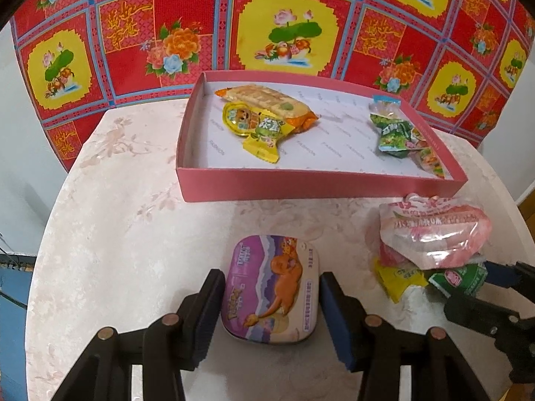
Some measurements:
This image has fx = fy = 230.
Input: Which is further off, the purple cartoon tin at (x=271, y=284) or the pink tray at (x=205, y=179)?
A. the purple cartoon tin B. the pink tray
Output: B.
